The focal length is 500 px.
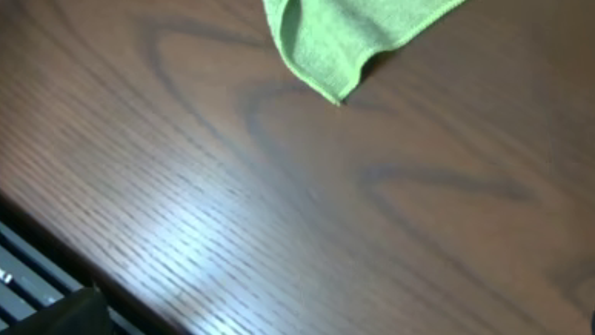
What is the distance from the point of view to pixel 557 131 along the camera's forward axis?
0.985 feet

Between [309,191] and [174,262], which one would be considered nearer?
[309,191]

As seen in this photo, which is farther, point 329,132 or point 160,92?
point 160,92

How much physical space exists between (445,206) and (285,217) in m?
0.11

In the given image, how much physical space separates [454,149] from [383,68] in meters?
0.07

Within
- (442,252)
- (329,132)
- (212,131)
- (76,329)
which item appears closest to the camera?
(76,329)

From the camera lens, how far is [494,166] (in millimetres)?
309

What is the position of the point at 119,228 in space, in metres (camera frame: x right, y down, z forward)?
(-0.127, 0.043, 0.374)

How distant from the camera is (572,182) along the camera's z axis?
297 millimetres

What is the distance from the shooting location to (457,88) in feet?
1.04

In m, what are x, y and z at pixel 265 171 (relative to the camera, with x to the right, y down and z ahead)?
(-0.021, 0.002, 0.348)

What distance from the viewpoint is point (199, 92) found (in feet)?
1.19

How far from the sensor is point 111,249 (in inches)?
14.73

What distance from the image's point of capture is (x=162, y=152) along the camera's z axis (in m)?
0.37

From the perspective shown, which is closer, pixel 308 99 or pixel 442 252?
pixel 442 252

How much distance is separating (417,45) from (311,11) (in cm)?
7.6

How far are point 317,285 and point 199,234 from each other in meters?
0.09

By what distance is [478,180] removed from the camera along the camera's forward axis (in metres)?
0.31

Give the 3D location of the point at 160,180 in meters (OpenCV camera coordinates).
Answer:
(-0.096, 0.009, 0.367)

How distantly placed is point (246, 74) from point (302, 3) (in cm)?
6.2

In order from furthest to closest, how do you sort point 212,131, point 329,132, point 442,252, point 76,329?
point 212,131, point 329,132, point 442,252, point 76,329

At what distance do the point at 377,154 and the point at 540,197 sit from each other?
0.349 ft

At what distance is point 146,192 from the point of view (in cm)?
36.9
